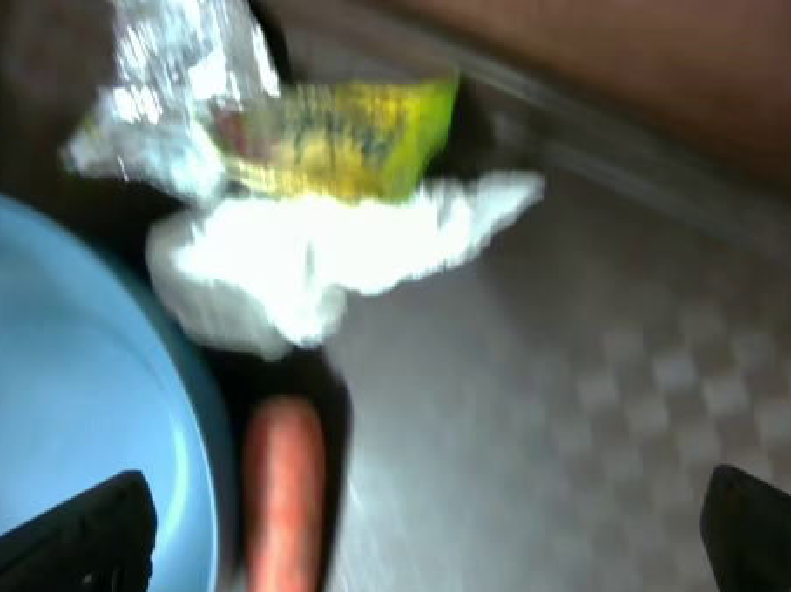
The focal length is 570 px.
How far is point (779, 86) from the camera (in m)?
0.172
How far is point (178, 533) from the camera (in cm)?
22.2
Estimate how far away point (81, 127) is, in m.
0.222
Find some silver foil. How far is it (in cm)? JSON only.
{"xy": [194, 61], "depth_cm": 19.2}
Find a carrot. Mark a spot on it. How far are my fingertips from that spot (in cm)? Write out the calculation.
Where the fingertips would meet: pixel (413, 518), depth ≈ 9.5 cm
Carrot: pixel (286, 467), depth ≈ 18.6 cm
Forward = object depth - fingertip depth = 18.6 - 9.5 = 9.1 cm
Right of the fingertips ≈ -4.2 cm
Down from the fingertips ≈ 1.7 cm
Distance = √(forward² + right² + down²) = √(9.1² + (-4.2)² + 1.7²) = 10.2 cm
